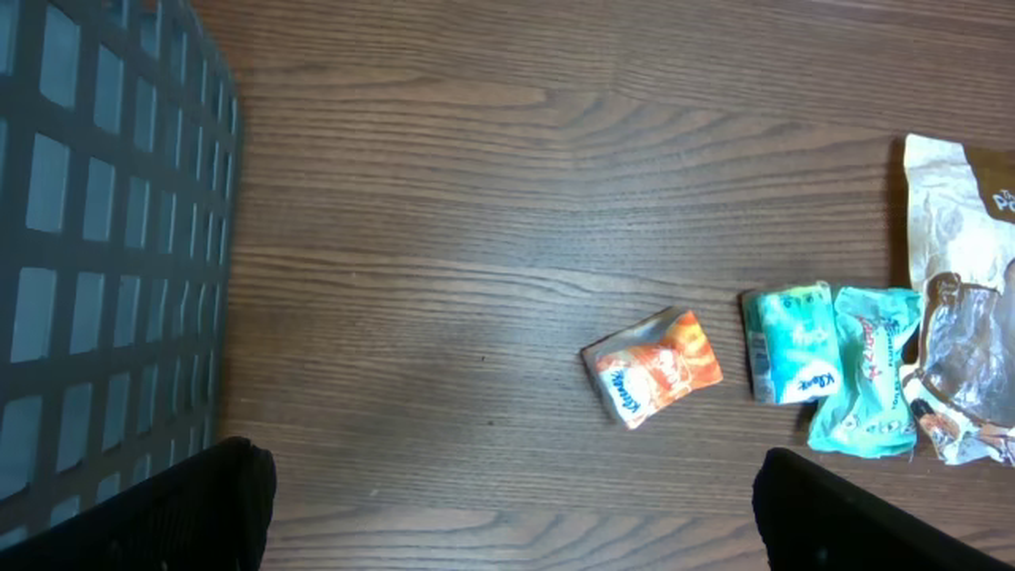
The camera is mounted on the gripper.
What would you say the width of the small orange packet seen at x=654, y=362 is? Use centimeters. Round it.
About 5 centimeters.
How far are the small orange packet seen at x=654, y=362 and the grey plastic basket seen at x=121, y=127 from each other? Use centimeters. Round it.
About 28 centimeters.
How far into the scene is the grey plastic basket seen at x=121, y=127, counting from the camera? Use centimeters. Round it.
About 17 centimeters.
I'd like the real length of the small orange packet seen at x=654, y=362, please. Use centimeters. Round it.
About 8 centimeters.
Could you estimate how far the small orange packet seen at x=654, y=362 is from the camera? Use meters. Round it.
About 0.32 meters.
